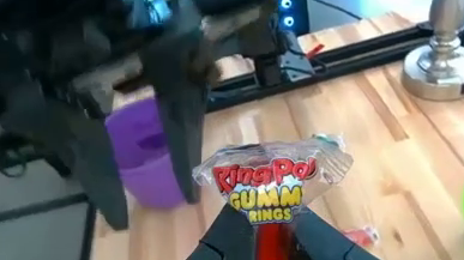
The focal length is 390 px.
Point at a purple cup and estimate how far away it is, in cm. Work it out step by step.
Position in the image: (134, 126)
Opposite edges: (128, 106), (157, 207)
Apparent size = √((157 - 128)² + (207 - 106)²) = 105 px
True size ≈ 17.6 cm
Depth = focal length · true size / apparent size = 390 · 17.6 / 105 = 65.4 cm
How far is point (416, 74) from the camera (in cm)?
68.6
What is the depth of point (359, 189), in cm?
58.6
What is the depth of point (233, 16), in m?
0.193
